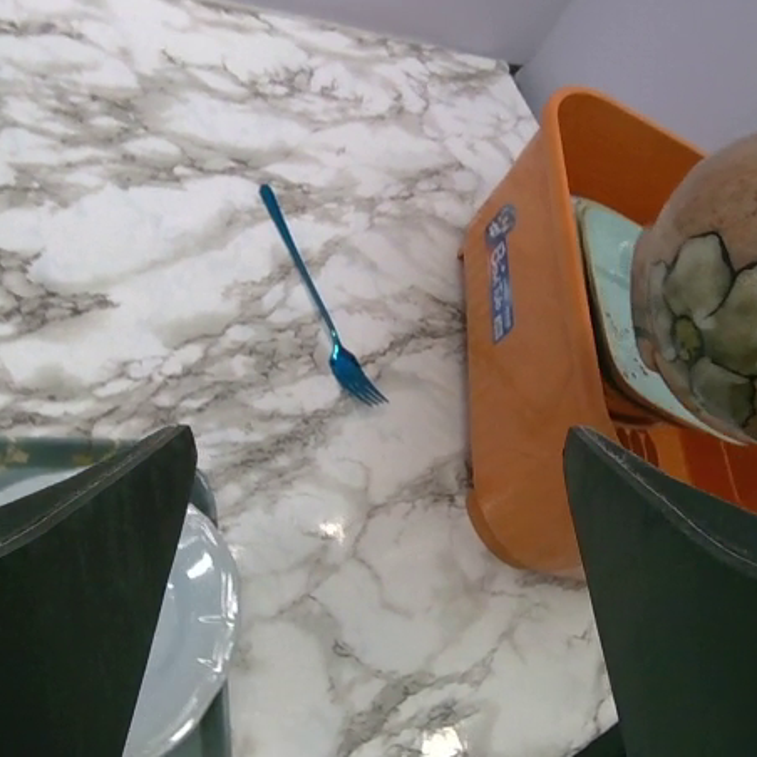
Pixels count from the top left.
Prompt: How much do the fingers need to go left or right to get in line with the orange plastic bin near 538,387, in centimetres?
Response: right by 9

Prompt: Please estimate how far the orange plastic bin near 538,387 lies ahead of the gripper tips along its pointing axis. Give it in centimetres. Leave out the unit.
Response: 18

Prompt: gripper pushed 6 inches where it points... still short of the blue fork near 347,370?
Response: Yes

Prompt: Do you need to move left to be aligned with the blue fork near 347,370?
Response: Yes

